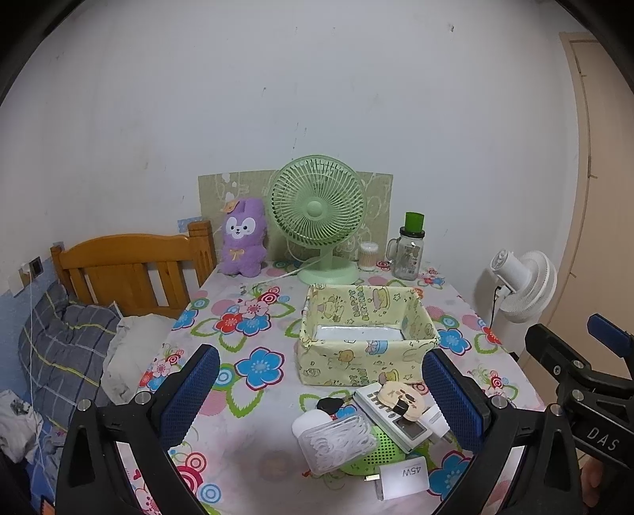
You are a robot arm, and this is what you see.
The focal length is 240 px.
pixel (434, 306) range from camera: 555 millimeters.
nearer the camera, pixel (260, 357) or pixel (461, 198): Pixel (260, 357).
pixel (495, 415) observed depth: 56 millimeters.
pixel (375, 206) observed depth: 727 millimeters.
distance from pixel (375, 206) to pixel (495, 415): 732 millimeters.
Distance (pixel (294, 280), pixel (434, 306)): 374 millimeters.
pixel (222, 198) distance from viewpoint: 688 millimeters.
